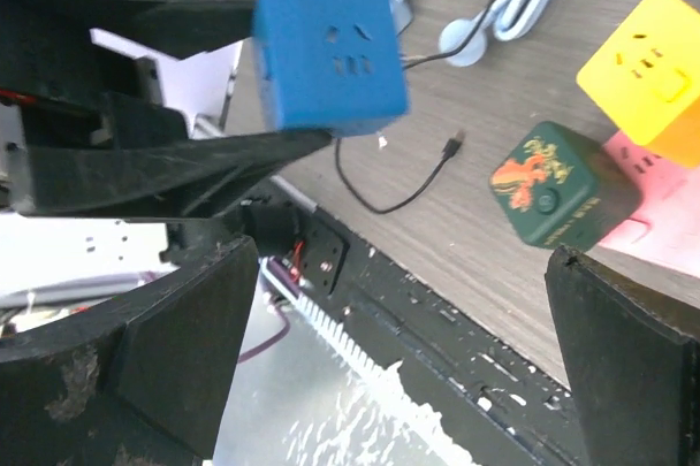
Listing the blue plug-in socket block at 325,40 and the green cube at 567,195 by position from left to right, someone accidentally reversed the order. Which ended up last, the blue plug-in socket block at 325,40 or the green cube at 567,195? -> The blue plug-in socket block.
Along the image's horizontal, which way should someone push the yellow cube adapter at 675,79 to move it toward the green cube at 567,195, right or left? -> Left.
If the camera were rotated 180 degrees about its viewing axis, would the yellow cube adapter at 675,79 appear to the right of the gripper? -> No.
